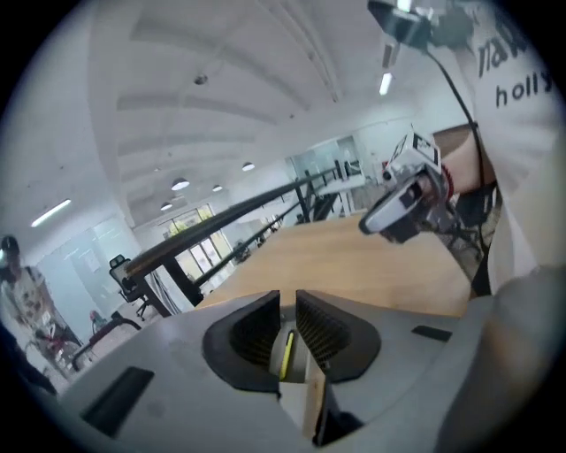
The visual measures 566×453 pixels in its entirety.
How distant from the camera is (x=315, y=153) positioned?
6.149 metres

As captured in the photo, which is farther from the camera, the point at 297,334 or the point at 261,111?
the point at 261,111

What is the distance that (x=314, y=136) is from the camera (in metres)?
5.175

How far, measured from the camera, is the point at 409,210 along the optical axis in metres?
0.138

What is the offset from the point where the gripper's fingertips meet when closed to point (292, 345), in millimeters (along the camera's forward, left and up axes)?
(104, -5, -186)

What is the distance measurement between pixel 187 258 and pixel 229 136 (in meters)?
6.712

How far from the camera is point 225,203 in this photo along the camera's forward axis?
819.1 cm

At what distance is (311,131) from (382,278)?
645.1cm

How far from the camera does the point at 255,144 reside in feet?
20.192

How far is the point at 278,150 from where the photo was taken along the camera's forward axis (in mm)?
6076

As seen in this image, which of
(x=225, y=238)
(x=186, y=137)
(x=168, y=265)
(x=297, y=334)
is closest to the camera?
(x=297, y=334)

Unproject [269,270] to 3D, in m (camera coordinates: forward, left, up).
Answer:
(0.539, 0.068, -0.185)

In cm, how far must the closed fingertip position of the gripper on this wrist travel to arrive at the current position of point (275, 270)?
43.5

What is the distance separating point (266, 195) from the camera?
1.060 meters

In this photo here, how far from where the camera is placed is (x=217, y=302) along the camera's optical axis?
0.431 metres

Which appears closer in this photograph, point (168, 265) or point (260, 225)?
point (168, 265)

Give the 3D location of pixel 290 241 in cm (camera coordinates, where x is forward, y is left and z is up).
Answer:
(75.1, -2.7, -8.6)

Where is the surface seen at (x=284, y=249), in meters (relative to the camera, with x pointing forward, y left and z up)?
(0.679, 0.007, -0.119)

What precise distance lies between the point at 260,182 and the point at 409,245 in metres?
7.507

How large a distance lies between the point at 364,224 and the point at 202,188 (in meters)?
8.416

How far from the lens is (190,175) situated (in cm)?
540.8

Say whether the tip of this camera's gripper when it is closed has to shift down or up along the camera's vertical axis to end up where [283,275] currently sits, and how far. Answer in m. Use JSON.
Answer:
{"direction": "down", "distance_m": 0.129}

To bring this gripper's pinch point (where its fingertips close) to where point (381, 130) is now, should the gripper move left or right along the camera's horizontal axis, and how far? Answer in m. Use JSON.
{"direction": "right", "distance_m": 3.727}

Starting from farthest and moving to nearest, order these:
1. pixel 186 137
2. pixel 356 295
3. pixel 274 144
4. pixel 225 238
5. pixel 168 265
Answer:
pixel 225 238
pixel 274 144
pixel 186 137
pixel 168 265
pixel 356 295

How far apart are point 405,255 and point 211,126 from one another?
17.269 ft

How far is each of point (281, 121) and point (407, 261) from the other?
6.533 metres

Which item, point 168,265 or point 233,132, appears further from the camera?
point 233,132
